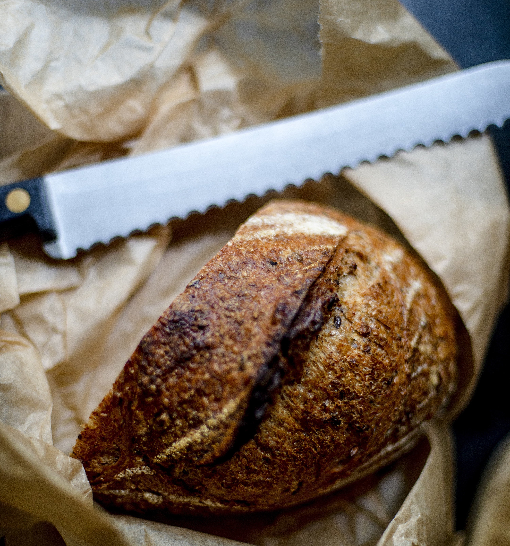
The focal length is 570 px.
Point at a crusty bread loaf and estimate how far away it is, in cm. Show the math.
Pixel: (275, 372)
Endpoints: (92, 487), (428, 271)
Apparent size = sqrt((428 - 92)^2 + (487 - 271)^2) = 399 px
Real size ≈ 16.5 cm
Distance = focal length * real size / apparent size = 570 * 16.5 / 399 = 23.6 cm
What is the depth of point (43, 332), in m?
0.293
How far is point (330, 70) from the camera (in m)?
0.315
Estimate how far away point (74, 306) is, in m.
0.304
